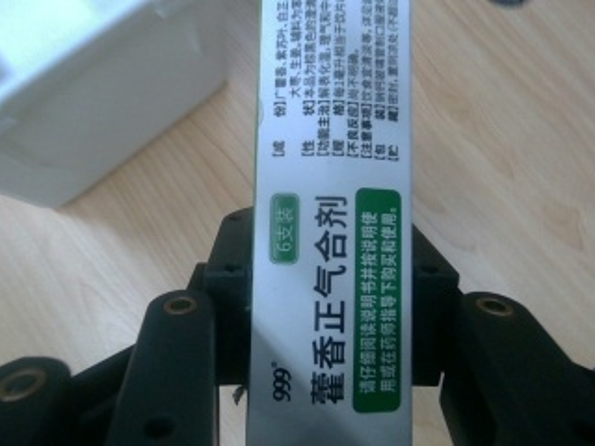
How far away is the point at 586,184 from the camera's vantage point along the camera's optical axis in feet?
0.995

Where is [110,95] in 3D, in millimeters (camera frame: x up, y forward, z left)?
(62, 192, 92)

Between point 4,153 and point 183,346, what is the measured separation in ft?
0.542

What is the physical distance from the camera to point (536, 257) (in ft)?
0.951

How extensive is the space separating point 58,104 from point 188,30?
71 mm

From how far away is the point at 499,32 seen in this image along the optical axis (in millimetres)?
318

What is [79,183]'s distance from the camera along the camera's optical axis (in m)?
0.242

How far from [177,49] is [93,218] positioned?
5.03 inches

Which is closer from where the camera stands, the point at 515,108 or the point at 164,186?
the point at 164,186

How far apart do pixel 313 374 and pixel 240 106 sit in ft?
0.813

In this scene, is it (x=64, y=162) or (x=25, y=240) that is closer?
(x=64, y=162)

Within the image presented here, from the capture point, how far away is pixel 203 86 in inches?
10.07

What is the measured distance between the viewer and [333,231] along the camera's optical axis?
0.226 feet

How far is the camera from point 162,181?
0.885ft

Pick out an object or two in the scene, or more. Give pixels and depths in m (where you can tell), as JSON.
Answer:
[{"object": "bin", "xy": [19, 91], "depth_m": 0.141}, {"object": "box", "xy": [333, 214]}]

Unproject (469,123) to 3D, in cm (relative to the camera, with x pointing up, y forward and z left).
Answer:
(7.3, 30.2, -12.5)

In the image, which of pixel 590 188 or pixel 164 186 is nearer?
pixel 164 186

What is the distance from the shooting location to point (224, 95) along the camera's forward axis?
285 millimetres
